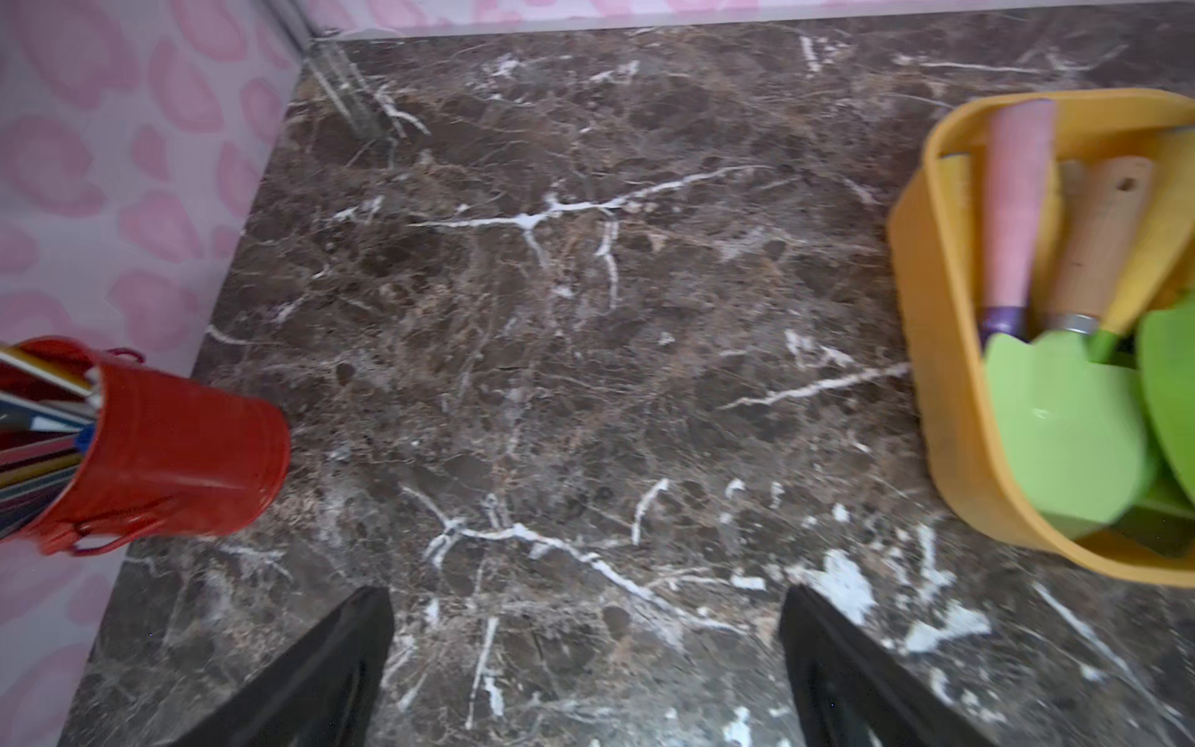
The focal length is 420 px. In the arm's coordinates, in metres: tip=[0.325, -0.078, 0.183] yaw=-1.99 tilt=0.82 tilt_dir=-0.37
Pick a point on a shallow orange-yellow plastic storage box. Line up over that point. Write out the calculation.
Shallow orange-yellow plastic storage box: pixel (957, 401)
Spot straight below the gripper: (600, 562)
Offset right in the picture ≈ 0.186 m
Offset up in the picture ≈ 0.073 m
Picture right, in the arm's axes = (cos(yaw), sin(yaw)) = (cos(-1.99), sin(-1.99)) = (-0.407, -0.913)
Picture up, in the arm's axes = (-sin(yaw), cos(yaw)) = (0.913, -0.407)
Move = offset right * picture right + offset up * picture up = 0.186 * (-0.407, -0.913) + 0.073 * (0.913, -0.407) = (-0.009, -0.200) m
Goal = tip + move = (0.325, -0.078) + (-0.009, -0.200) = (0.316, -0.278) m
Length of the move = sqrt((-0.009)^2 + (-0.200)^2) = 0.200 m
Already lined up (within 0.02 m)? 0.200 >= 0.02, so no
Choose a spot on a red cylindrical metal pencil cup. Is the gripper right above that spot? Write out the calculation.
Red cylindrical metal pencil cup: pixel (175, 452)
Spot straight below the gripper: (600, 562)
Offset right in the picture ≈ -0.229 m
Offset up in the picture ≈ 0.056 m
Picture right, in the arm's axes = (cos(yaw), sin(yaw)) = (cos(-1.99), sin(-1.99)) = (-0.407, -0.913)
Picture up, in the arm's axes = (-sin(yaw), cos(yaw)) = (0.913, -0.407)
Move = offset right * picture right + offset up * picture up = -0.229 * (-0.407, -0.913) + 0.056 * (0.913, -0.407) = (0.144, 0.186) m
Goal = tip + move = (0.325, -0.078) + (0.144, 0.186) = (0.469, 0.108) m
Length of the move = sqrt(0.144^2 + 0.186^2) = 0.235 m
Lined up (within 0.02 m)? 0.235 >= 0.02, so no
